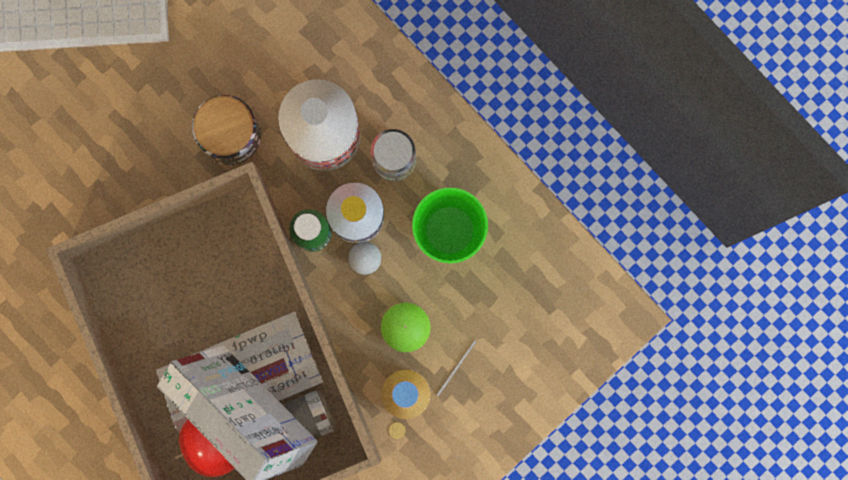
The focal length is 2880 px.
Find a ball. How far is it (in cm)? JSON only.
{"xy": [364, 258], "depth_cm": 347.3}
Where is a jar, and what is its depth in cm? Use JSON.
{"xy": [226, 129], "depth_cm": 339.2}
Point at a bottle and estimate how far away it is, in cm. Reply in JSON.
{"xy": [405, 394], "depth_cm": 333.5}
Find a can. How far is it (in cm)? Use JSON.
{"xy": [393, 154], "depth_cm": 338.5}
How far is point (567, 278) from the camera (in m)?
3.512
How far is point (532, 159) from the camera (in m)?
4.314
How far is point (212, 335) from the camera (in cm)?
350.6
